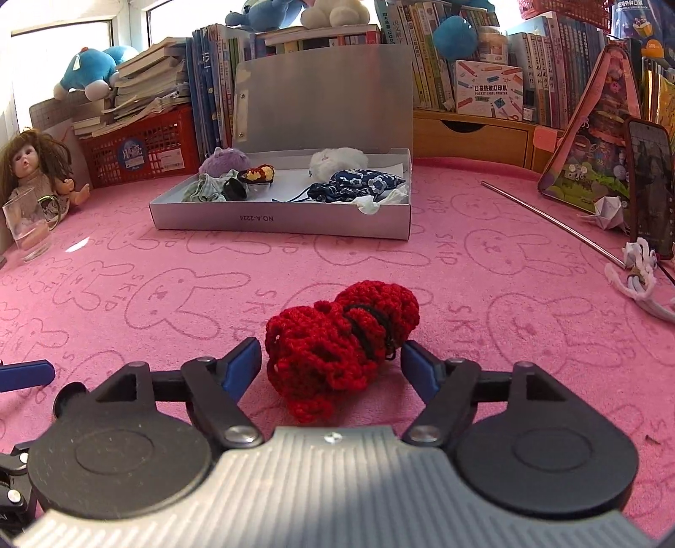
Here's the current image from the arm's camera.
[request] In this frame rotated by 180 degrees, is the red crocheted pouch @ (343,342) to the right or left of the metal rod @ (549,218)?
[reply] Right.
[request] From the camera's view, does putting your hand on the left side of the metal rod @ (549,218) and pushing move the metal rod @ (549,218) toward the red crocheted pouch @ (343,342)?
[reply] No.
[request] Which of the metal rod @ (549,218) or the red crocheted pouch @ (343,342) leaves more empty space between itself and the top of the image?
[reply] The red crocheted pouch.
